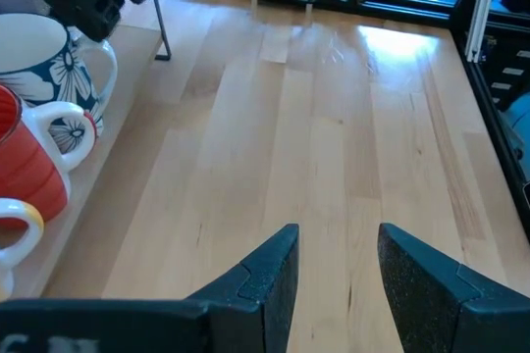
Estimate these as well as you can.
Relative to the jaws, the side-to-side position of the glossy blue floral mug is 22.1cm left.
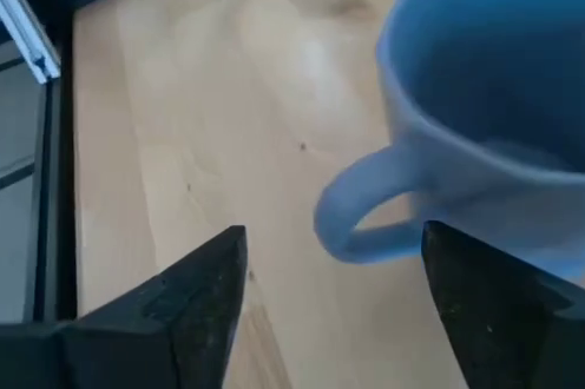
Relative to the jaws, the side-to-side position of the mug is 8.8cm right.
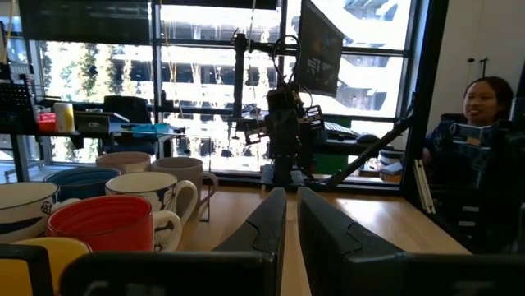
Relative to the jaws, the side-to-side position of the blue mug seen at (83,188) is 22.9cm left.
